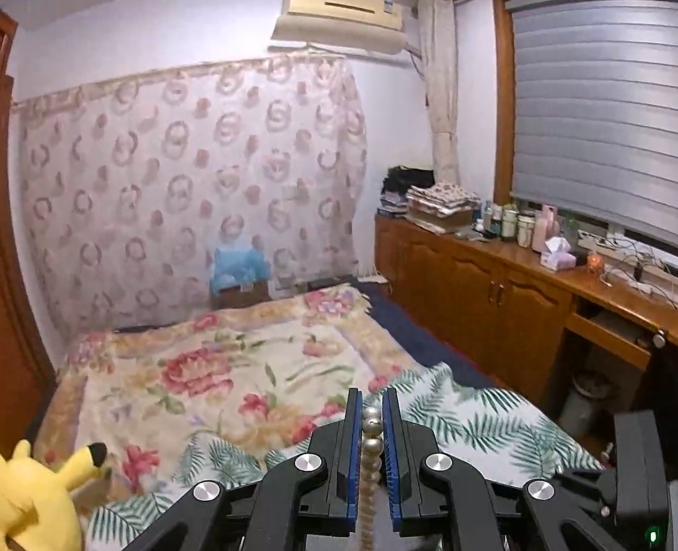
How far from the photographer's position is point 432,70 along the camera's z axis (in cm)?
186.6

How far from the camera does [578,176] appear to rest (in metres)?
1.330

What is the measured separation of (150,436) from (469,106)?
2.351m

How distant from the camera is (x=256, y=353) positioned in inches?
44.51

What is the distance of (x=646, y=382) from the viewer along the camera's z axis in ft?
1.731

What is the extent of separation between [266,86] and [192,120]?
19.08 inches

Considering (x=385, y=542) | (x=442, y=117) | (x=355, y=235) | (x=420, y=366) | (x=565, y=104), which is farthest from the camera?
(x=355, y=235)

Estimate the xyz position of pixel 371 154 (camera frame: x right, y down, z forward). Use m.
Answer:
(0.208, -0.848, 2.180)

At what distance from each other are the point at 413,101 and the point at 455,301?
4.966 ft

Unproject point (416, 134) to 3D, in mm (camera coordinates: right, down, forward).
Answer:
(543, -1064, 2240)

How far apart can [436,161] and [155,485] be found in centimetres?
222.4

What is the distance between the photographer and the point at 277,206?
205.4cm

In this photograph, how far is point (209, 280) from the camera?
2003 mm

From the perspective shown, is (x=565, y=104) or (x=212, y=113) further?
(x=212, y=113)

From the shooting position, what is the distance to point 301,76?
182.8cm

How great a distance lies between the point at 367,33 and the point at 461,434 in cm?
225.6

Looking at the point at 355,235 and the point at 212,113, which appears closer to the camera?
the point at 212,113

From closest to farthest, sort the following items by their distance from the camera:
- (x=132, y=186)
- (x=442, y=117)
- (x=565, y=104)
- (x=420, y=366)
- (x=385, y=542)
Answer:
(x=385, y=542) → (x=420, y=366) → (x=565, y=104) → (x=132, y=186) → (x=442, y=117)

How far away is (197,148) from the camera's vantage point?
1737mm

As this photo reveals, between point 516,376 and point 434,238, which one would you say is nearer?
point 516,376

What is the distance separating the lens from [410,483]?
0.066m

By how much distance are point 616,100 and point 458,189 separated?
43.81 inches

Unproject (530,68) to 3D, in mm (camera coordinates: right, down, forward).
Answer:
(1050, -1262, 1403)
